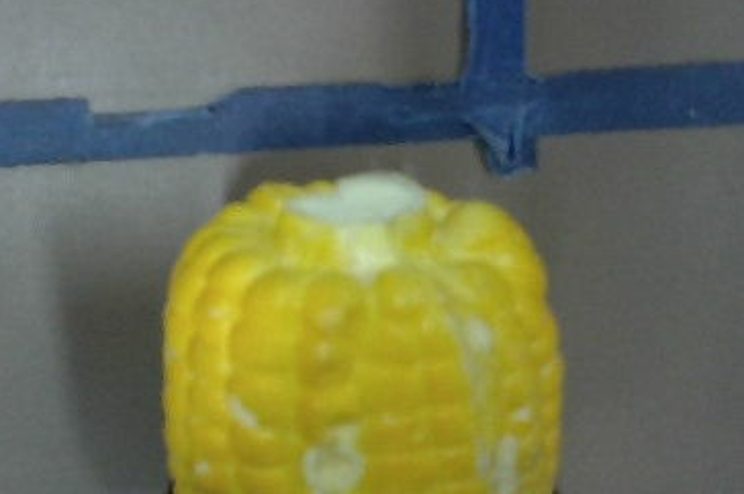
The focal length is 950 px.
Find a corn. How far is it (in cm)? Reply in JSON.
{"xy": [362, 362], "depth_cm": 10.0}
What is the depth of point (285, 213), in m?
0.114
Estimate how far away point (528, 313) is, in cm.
10.9
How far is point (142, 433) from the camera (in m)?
0.163
